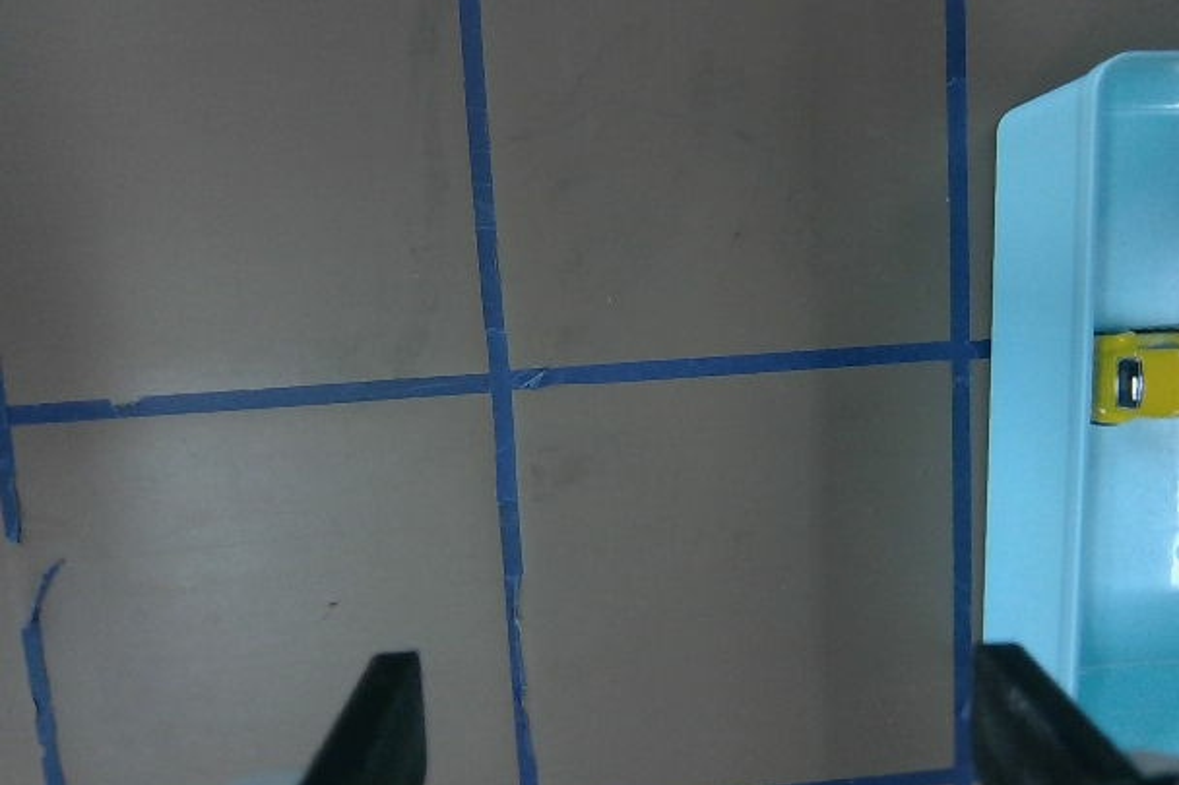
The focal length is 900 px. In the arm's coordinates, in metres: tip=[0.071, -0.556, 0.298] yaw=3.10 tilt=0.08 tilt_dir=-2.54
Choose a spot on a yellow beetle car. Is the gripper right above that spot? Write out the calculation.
Yellow beetle car: pixel (1174, 371)
Going straight down, the gripper lands at: (612, 418)
Offset right in the picture ≈ 0.271 m
Offset up in the picture ≈ 0.020 m
Picture right, in the arm's axes = (cos(yaw), sin(yaw)) = (cos(3.10), sin(3.10)) = (-0.999, 0.042)
Picture up, in the arm's axes = (-sin(yaw), cos(yaw)) = (-0.042, -0.999)
Move = offset right · picture right + offset up · picture up = 0.271 · (-0.999, 0.042) + 0.020 · (-0.042, -0.999) = (-0.272, -0.009) m
New position = tip + move = (0.071, -0.556) + (-0.272, -0.009) = (-0.201, -0.565) m
Length of the move = √((-0.272)² + (-0.009)²) = 0.272 m
Lined up (within 0.02 m)? 0.272 ≥ 0.02, so no
